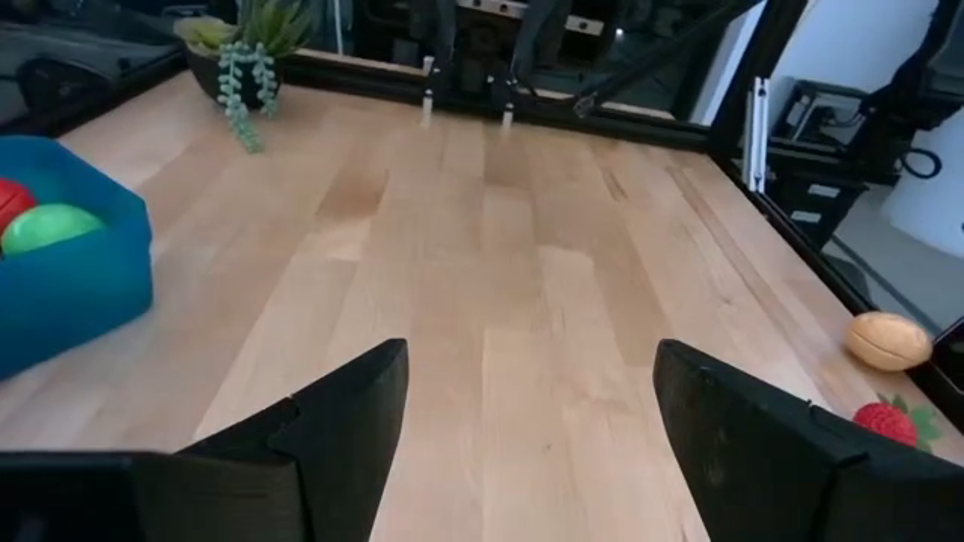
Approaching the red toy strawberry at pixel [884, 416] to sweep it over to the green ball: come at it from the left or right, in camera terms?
right
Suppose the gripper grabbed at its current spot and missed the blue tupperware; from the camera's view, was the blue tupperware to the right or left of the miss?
left
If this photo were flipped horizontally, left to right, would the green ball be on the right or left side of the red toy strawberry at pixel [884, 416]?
right
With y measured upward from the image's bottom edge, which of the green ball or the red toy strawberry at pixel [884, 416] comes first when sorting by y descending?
the green ball
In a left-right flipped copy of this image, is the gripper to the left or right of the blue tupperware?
left
